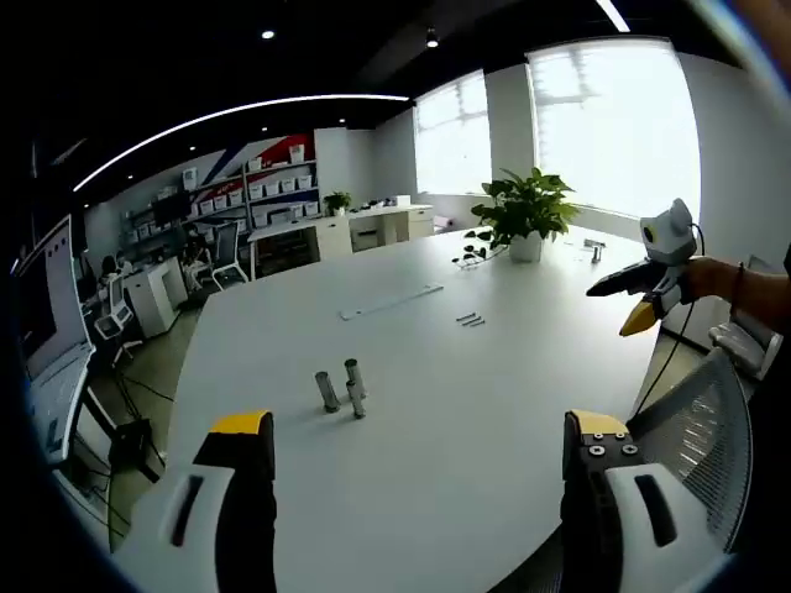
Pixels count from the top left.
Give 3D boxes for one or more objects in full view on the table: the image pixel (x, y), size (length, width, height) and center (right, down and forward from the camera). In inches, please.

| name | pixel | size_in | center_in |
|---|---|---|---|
| metal cylinder | [331, 404] | [0.8, 0.5, 2.5] | [-3.8, 5.4, 13.7] |

